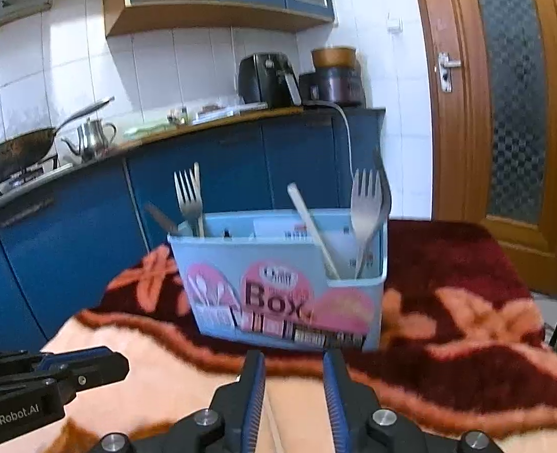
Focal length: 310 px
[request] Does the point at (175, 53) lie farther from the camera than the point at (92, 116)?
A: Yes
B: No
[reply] A
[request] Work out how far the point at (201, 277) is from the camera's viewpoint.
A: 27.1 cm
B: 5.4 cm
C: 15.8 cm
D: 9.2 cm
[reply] A
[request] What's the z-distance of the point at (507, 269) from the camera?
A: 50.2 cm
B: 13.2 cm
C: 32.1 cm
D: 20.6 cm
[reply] C
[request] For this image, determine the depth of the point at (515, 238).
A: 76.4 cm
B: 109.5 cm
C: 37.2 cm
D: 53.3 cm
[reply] B
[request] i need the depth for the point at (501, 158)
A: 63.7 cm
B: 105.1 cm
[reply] B
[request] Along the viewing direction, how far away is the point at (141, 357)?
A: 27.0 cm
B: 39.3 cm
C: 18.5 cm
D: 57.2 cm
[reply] A
